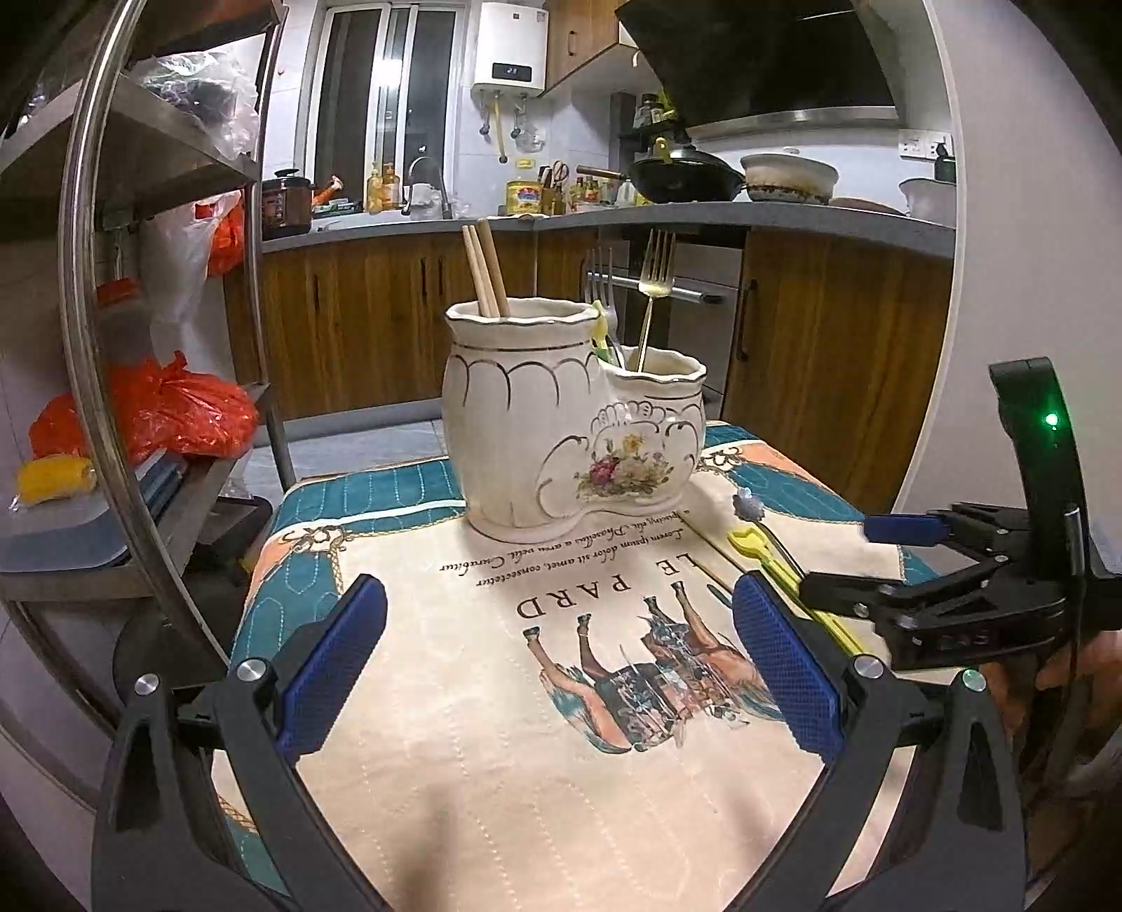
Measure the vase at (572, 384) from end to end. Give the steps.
Actual size: about 13.7 cm
Edge pixels: (571, 527), (574, 302)
Size in pixels = sqrt((574 - 571)^2 + (527 - 302)^2) = 225 px
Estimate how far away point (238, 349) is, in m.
1.25
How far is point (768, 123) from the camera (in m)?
0.94
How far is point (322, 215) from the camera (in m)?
1.60
